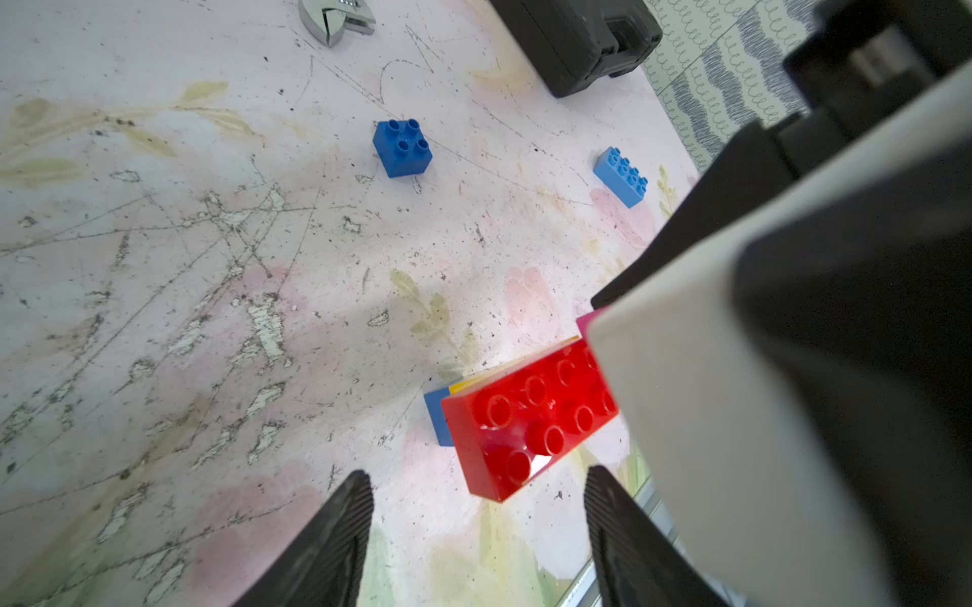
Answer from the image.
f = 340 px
How wide does the hand have to open to take the blue brick at (400, 142)?
a. 0.035 m b. 0.020 m
a

What depth would a depth sensor at the camera report for the blue brick at (400, 142)?
a. 0.367 m b. 0.244 m
b

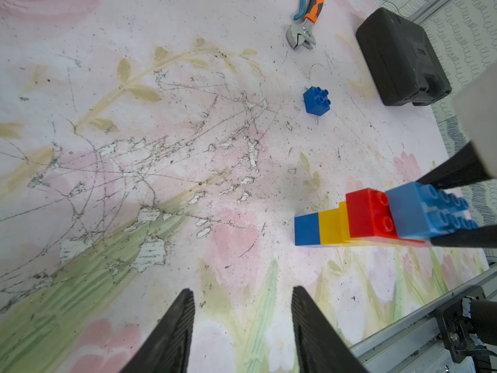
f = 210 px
What depth would a depth sensor at the camera report for the blue square lego brick at (426, 210)?
a. 0.132 m b. 0.200 m
a

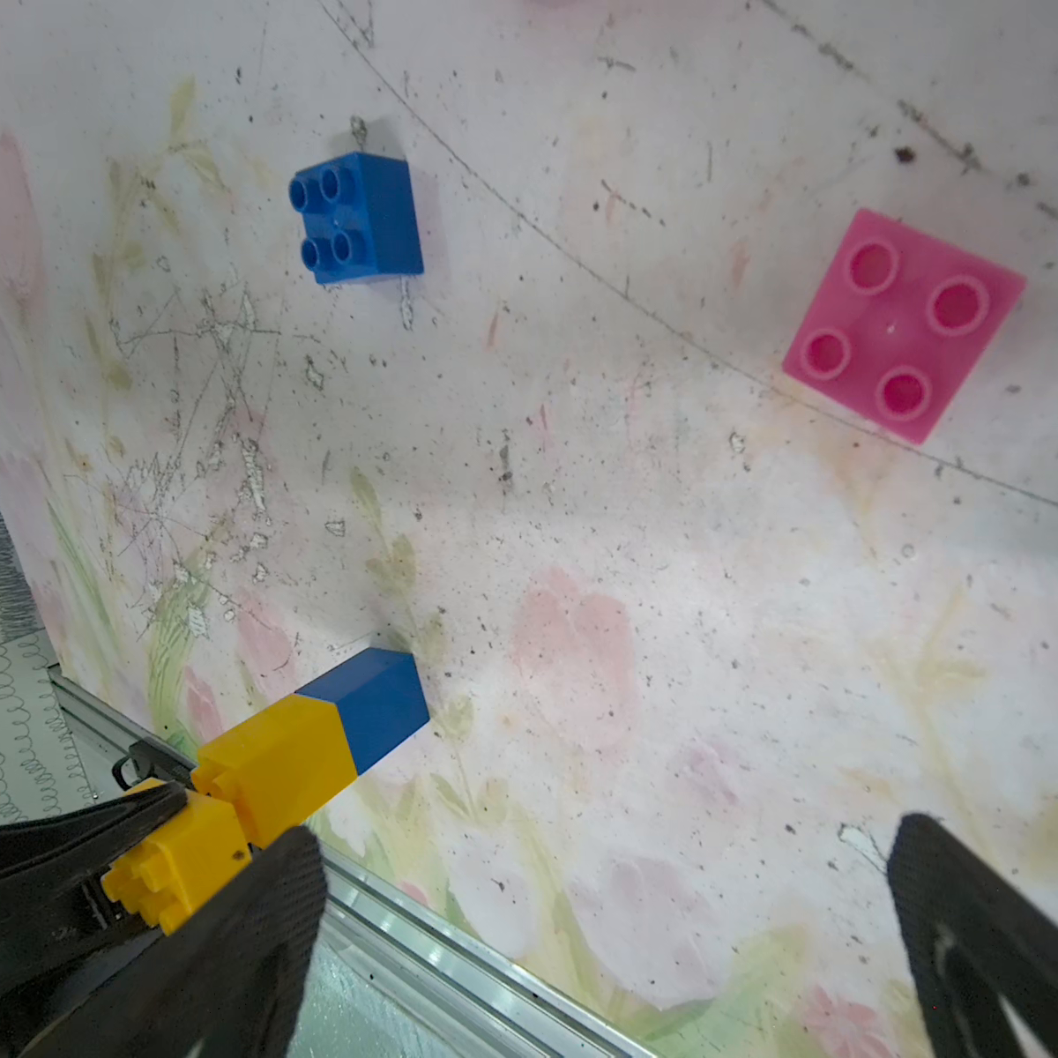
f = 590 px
What depth would a depth sensor at the camera report for the pink square brick at (910, 306)?
a. 0.072 m b. 0.111 m
b

